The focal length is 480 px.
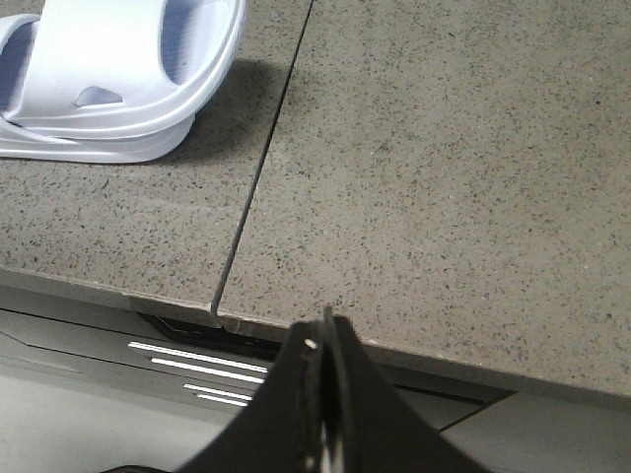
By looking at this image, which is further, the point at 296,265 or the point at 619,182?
the point at 619,182

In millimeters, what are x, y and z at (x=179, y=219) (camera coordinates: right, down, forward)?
(-89, -4, 328)

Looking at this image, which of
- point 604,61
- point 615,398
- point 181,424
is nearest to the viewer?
point 615,398

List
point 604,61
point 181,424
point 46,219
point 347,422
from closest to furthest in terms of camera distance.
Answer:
1. point 347,422
2. point 46,219
3. point 604,61
4. point 181,424

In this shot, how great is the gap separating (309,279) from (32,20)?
0.263 meters

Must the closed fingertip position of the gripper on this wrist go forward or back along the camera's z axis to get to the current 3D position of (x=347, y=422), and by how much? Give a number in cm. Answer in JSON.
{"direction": "back", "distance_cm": 4.4}

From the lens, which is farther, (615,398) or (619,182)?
(619,182)

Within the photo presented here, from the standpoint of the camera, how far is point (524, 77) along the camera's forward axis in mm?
385

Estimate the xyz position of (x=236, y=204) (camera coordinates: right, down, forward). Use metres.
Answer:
(-0.052, -0.014, 0.333)

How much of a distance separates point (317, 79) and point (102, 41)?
0.532ft

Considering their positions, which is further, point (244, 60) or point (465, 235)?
point (244, 60)

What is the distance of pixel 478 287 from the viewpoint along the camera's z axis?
30.0 centimetres

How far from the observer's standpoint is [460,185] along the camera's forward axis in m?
0.336

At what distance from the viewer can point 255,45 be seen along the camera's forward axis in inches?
16.05

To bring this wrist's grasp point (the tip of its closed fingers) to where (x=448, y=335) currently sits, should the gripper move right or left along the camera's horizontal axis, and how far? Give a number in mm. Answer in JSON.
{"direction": "right", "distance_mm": 77}

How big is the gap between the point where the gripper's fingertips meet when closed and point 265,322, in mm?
181

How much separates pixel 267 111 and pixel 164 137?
0.083 m

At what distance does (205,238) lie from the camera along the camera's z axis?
0.320 meters

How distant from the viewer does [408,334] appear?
0.940 feet

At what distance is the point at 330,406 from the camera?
0.310 ft

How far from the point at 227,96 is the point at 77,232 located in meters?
0.149

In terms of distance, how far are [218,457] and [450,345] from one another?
0.789 feet

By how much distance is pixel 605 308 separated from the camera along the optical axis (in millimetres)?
292

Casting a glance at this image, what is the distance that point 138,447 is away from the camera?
39.76 inches

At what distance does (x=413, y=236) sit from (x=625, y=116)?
194mm

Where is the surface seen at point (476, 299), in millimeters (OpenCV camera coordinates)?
(100, 45, 296)

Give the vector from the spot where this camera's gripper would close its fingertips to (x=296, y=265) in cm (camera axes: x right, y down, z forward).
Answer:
(-1.3, -0.6, 19.3)
